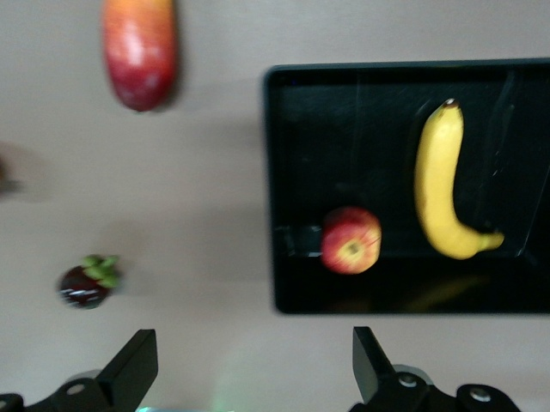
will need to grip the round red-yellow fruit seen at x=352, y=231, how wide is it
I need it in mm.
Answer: 62 millimeters, roughly.
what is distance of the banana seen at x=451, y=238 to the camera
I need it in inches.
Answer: The banana seen at x=451, y=238 sits about 14.8 inches away.
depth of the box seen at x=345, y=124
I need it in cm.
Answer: 36.0 centimeters.
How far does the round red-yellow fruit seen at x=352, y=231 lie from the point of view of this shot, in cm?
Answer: About 34.9 centimeters from the camera.
